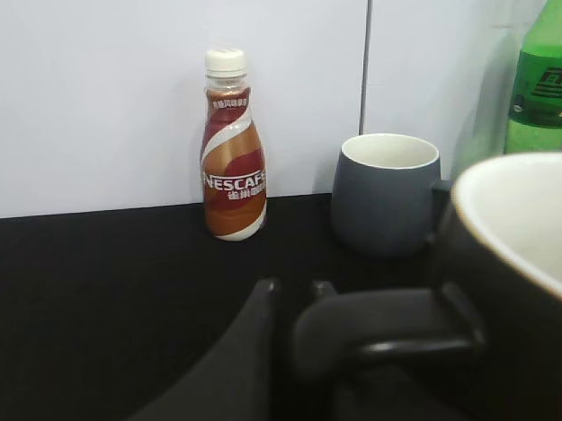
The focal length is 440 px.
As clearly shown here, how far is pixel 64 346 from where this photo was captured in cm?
29.0

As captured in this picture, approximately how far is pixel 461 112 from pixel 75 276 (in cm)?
39.1

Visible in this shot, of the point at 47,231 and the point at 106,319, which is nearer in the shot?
the point at 106,319

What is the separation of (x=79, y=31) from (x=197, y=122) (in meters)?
0.12

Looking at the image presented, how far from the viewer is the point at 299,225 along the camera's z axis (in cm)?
41.8

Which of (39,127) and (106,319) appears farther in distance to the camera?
(39,127)

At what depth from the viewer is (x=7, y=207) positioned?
44.1 cm

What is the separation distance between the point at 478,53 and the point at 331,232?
226mm

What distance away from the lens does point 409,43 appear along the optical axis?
41.4 cm

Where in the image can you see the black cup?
(526, 264)

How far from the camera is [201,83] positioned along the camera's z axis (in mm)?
407

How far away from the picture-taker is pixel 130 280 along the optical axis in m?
0.35

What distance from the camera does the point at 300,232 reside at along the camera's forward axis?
40.7 cm

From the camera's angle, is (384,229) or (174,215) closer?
(384,229)

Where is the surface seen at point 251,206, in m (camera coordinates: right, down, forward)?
(-0.026, -0.004, 0.389)

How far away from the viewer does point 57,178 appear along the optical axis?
43.4 centimetres

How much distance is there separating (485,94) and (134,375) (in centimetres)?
40.5

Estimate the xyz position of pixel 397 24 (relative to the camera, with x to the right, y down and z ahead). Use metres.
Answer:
(0.108, -0.172, 0.404)
